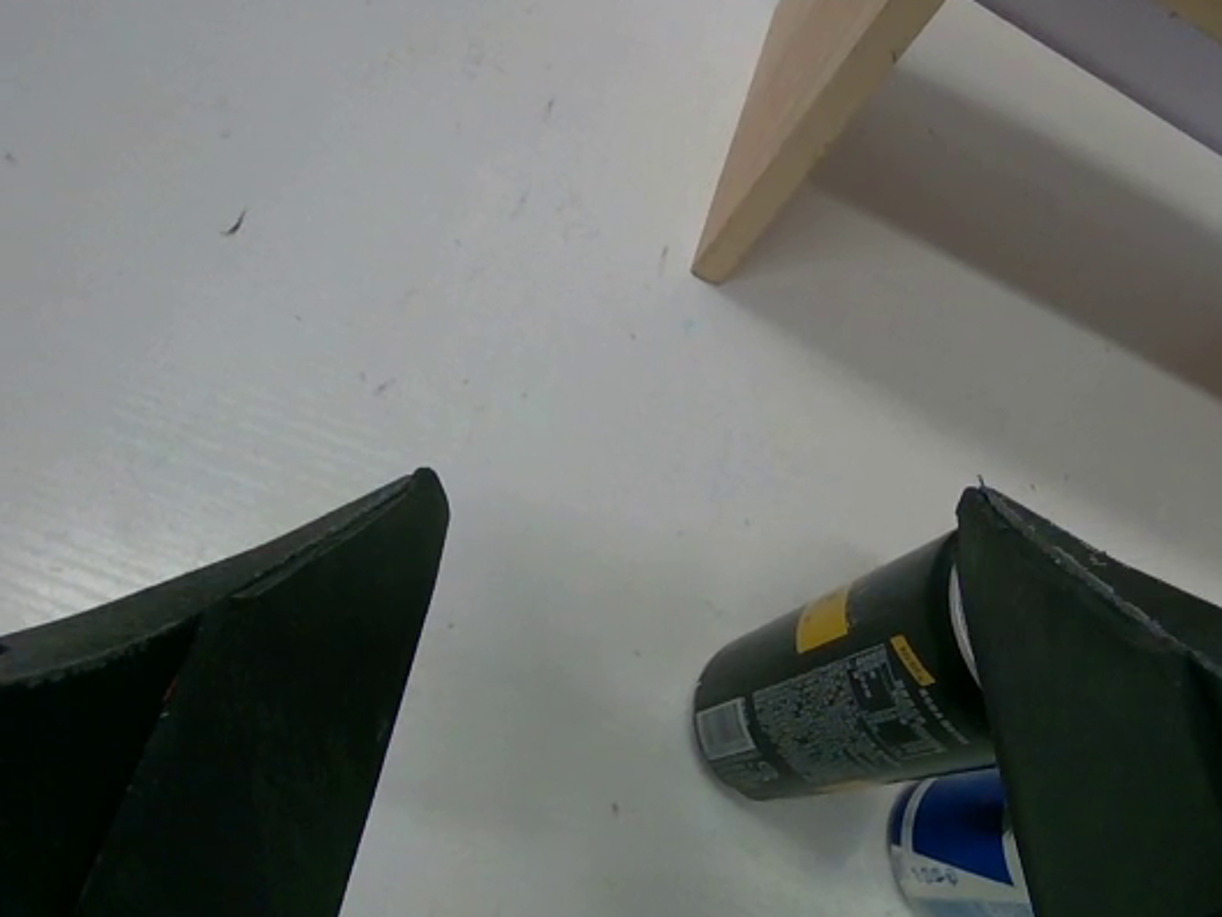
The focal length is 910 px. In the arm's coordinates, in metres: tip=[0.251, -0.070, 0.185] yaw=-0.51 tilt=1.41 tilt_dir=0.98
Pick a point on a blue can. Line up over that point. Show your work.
Blue can: at (954, 853)
Where the gripper would land: (473, 692)
Offset right in the image ≈ 0.152 m
Offset up in the image ≈ -0.044 m
Image right, in the arm's axes = (cos(yaw), sin(yaw)) = (cos(-0.51), sin(-0.51)) = (0.873, -0.488)
Image up, in the arm's axes = (-sin(yaw), cos(yaw)) = (0.488, 0.873)
Move = offset right × image right + offset up × image up = 0.152 × (0.873, -0.488) + (-0.044) × (0.488, 0.873) = (0.111, -0.113) m
New position = tip + move = (0.251, -0.070) + (0.111, -0.113) = (0.362, -0.183) m
Distance to move = √(0.111² + (-0.113)²) = 0.158 m
Lined up before the move (within 0.02 m)? 0.158 ≥ 0.02, so no
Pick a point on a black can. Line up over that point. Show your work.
Black can: at (857, 691)
Where the gripper would land: (473, 692)
Offset right in the image ≈ 0.076 m
Offset up in the image ≈ -0.010 m
Image right, in the arm's axes = (cos(yaw), sin(yaw)) = (cos(-0.51), sin(-0.51)) = (0.873, -0.488)
Image up, in the arm's axes = (-sin(yaw), cos(yaw)) = (0.488, 0.873)
Move = offset right × image right + offset up × image up = 0.076 × (0.873, -0.488) + (-0.010) × (0.488, 0.873) = (0.061, -0.046) m
New position = tip + move = (0.251, -0.070) + (0.061, -0.046) = (0.312, -0.116) m
Distance to move = √(0.061² + (-0.046)²) = 0.076 m
Lined up before the move (within 0.02 m)? 0.076 ≥ 0.02, so no
